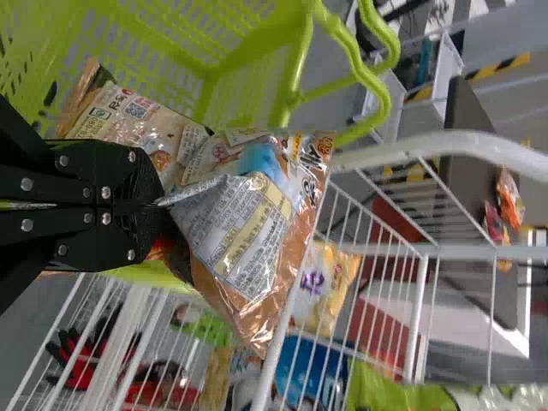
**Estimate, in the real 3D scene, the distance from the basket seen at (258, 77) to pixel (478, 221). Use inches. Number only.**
41.5

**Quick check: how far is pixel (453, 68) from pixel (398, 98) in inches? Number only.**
16.4

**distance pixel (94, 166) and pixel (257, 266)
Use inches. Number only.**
2.8

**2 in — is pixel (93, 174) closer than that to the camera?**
nope

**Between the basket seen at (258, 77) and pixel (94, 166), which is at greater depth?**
basket seen at (258, 77)

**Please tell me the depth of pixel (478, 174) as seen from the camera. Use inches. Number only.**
48.1

